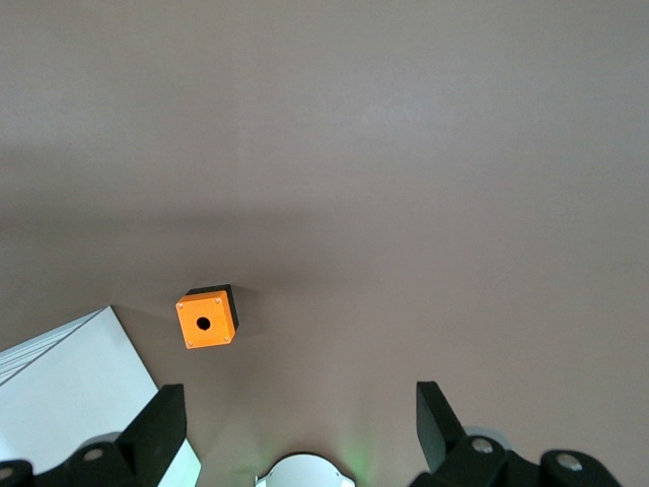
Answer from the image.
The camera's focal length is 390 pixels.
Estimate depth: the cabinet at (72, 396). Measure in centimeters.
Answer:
The camera is 51.3 centimeters from the cabinet at (72, 396).
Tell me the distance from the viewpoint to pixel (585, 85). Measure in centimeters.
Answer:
Looks like 58.1 centimeters.
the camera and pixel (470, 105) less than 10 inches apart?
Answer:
no
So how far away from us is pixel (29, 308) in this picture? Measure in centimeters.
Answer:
It's roughly 66.9 centimeters from the lens.
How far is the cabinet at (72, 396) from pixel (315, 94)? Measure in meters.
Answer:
About 0.537 meters apart.
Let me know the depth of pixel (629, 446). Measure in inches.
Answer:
It's about 28.7 inches away.
